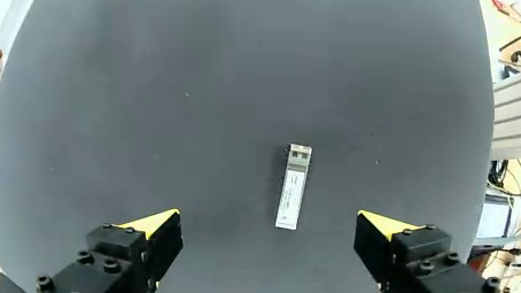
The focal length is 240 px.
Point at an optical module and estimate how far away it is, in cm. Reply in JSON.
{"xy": [292, 185], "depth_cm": 15.4}
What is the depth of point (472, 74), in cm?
16.4
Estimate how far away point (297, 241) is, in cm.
15.5
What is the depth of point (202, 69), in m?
0.180
